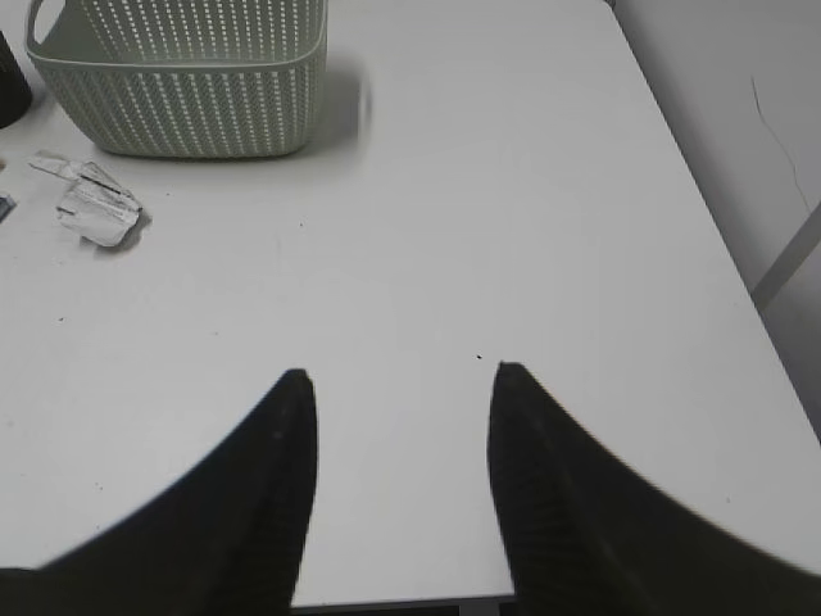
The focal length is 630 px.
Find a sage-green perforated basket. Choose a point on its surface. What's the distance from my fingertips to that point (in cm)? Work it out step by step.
Where the fingertips would meet: pixel (407, 416), depth ~ 12.1 cm
Sage-green perforated basket: pixel (178, 77), depth ~ 42.2 cm
Ahead = object depth - fingertip depth = 42.2 - 12.1 = 30.1 cm
Right of the fingertips ~ -15.5 cm
Down from the fingertips ~ -16.3 cm
Total distance = sqrt(ahead**2 + right**2 + down**2) = sqrt(30.1**2 + (-15.5)**2 + (-16.3)**2) = 37.6 cm
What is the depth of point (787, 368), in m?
0.435
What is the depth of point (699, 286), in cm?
43.0
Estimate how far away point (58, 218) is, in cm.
42.3
